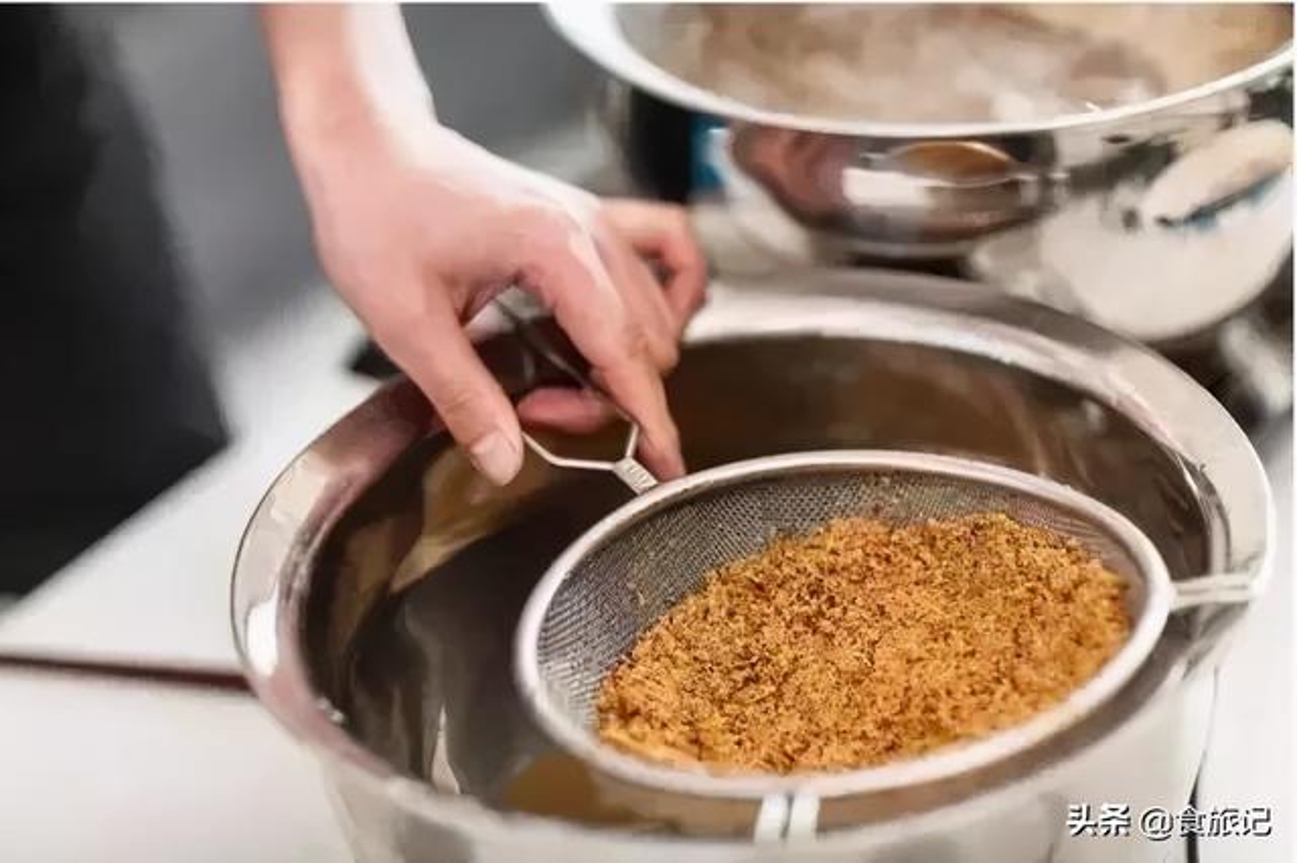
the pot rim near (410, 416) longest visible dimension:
12.9in.
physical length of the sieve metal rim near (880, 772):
7.9in.
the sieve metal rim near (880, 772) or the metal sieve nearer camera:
The sieve metal rim.
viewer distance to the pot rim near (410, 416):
35.4in.
